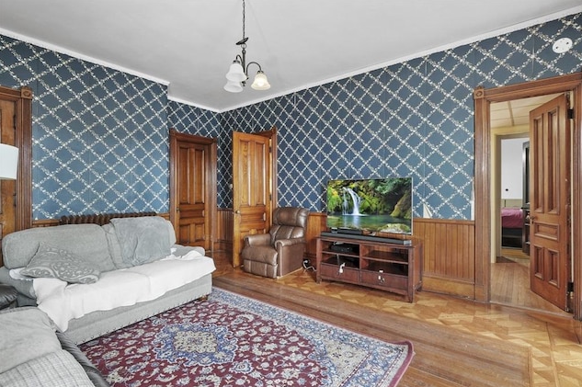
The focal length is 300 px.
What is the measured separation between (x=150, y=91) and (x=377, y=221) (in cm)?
378

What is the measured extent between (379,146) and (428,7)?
5.50 feet

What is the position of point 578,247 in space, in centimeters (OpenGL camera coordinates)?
(271, -51, -281)

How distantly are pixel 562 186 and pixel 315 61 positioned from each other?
3.05 meters

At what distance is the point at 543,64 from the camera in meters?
2.96

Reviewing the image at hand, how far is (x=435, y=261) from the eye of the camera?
143 inches

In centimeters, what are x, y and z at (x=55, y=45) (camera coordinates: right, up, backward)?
(-276, 174, -354)

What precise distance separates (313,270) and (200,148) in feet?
11.1

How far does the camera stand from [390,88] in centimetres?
393

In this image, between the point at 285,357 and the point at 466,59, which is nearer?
the point at 285,357

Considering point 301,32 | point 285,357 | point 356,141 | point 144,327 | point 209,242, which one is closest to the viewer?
point 285,357

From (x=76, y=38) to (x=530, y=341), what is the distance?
17.3 ft

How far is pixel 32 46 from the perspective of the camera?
342 cm

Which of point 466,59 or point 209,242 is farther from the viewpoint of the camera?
point 209,242

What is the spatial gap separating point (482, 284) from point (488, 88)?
84.4 inches

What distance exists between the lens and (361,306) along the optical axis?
10.4 ft

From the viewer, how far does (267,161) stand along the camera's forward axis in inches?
204

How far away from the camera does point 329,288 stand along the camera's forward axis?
3783 millimetres

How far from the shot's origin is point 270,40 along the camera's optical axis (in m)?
3.40

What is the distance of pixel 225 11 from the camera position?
2.82 m

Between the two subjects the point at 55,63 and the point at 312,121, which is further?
the point at 312,121

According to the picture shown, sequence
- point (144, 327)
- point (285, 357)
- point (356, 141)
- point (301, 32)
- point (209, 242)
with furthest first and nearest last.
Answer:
point (209, 242) > point (356, 141) > point (301, 32) > point (144, 327) > point (285, 357)

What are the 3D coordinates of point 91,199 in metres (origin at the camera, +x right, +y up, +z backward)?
(-2.59, -0.07, -3.90)
